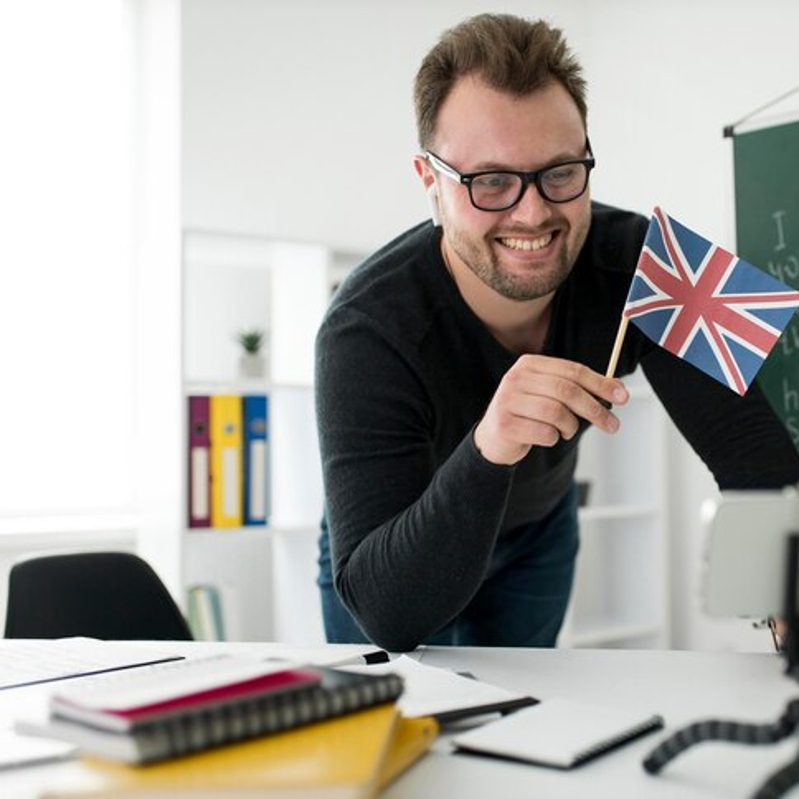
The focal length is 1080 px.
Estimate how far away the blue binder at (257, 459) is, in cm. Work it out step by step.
Edges: (255, 394), (257, 525)
Actual span ≈ 38.5 cm
Span in pixels = √((257 − 255)² + (525 − 394)²) = 131 px
Distance from the camera = focal length × actual span / span in pixels = 1080 × 38.5 / 131 = 317.4 cm
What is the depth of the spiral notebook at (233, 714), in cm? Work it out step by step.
Edges: (72, 746), (402, 677)
Actual span ≈ 26.0 cm
Span in pixels = √((402 − 72)² + (746 − 677)²) = 337 px
Distance from the camera = focal length × actual span / span in pixels = 1080 × 26.0 / 337 = 83.3 cm
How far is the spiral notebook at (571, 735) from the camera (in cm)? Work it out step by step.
Edges: (452, 744), (663, 722)
Actual span ≈ 18.8 cm
Span in pixels = √((663 − 452)² + (744 − 722)²) = 212 px
Distance from the camera = focal length × actual span / span in pixels = 1080 × 18.8 / 212 = 95.8 cm
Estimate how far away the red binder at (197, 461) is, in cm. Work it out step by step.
Edges: (199, 395), (199, 528)
Actual span ≈ 37.8 cm
Span in pixels = 528 − 395 = 133 px
Distance from the camera = focal length × actual span / span in pixels = 1080 × 37.8 / 133 = 306.9 cm
